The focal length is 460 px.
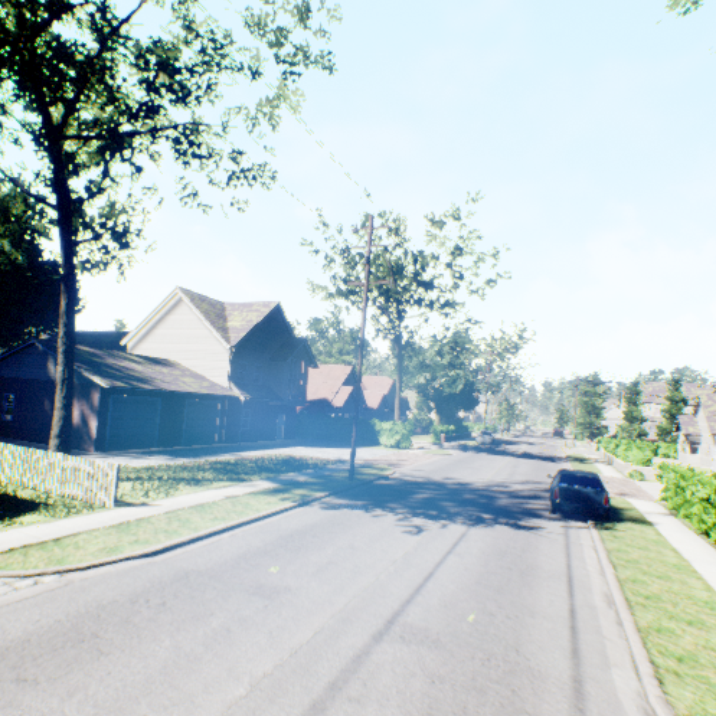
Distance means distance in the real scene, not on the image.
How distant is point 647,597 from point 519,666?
15.2 feet

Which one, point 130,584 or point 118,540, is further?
point 118,540

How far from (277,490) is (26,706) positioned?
12.3m

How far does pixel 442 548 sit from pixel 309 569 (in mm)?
4038

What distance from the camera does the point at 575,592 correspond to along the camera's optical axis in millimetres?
9476

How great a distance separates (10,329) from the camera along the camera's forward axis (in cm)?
4920

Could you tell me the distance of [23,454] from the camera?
46.5 feet

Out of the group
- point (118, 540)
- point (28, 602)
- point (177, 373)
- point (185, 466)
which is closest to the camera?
point (28, 602)

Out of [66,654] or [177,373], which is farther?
[177,373]

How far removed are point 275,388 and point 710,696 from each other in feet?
109

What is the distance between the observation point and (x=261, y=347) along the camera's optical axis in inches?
1419

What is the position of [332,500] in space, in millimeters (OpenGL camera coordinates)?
(-972, -5225, -16350)

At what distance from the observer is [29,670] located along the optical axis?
16.7 feet

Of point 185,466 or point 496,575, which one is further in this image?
point 185,466

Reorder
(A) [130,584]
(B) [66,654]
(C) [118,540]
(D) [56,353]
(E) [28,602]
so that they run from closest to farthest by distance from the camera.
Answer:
(B) [66,654] < (E) [28,602] < (A) [130,584] < (C) [118,540] < (D) [56,353]

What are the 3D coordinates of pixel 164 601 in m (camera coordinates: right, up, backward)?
(-3.19, -4.03, -7.21)

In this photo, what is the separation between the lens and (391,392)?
65719 mm

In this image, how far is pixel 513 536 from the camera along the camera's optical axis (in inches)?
533

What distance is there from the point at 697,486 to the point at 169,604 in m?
16.6

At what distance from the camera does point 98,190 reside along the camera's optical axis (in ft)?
71.0

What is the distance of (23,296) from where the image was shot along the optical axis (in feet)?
162

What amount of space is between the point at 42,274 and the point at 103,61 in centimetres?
5156

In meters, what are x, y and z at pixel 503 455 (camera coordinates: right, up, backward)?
(12.93, -8.98, -41.50)
